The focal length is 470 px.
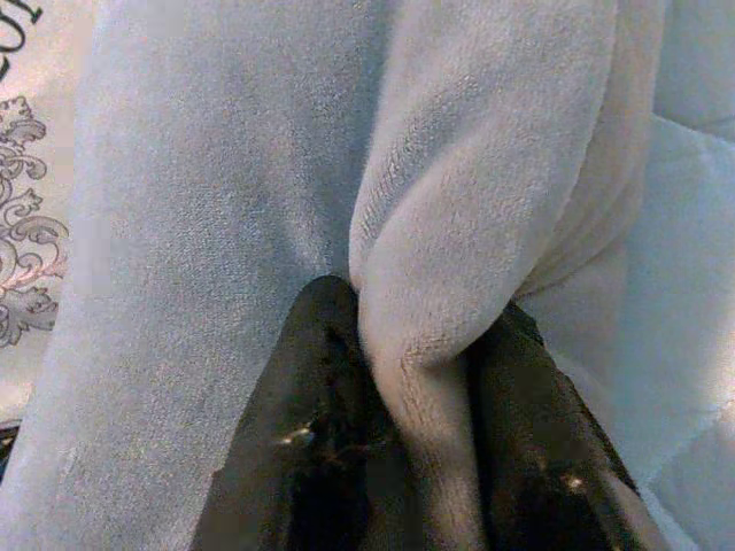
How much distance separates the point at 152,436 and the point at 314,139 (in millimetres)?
66

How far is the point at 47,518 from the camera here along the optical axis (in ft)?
0.289

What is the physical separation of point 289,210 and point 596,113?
0.056 m

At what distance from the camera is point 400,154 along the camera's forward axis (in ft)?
0.248

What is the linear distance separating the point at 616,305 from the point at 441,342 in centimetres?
6.6

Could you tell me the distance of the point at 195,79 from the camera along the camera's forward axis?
9.7 centimetres

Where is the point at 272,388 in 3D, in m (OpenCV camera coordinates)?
(-0.013, 0.015, 0.063)

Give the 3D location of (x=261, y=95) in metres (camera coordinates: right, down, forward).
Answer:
(-0.022, -0.036, 0.095)

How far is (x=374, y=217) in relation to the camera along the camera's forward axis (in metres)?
0.077

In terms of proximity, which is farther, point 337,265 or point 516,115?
point 337,265

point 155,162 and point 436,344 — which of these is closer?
point 436,344

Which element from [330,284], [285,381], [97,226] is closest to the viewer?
[285,381]

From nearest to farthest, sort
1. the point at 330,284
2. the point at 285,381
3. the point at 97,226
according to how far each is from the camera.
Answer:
the point at 285,381
the point at 330,284
the point at 97,226

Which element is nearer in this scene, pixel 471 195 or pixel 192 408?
pixel 471 195

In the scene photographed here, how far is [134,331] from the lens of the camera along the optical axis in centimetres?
9.5

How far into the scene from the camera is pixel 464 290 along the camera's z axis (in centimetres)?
6.5

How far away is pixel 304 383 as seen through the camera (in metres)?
0.062

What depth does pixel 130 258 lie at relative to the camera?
0.320 feet

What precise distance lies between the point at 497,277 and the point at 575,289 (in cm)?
5.1

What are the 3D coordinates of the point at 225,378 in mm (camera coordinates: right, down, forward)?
(-28, 20, 92)

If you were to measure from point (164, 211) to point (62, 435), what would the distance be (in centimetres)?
4.8

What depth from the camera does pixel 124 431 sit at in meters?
0.091

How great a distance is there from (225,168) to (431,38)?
46 mm
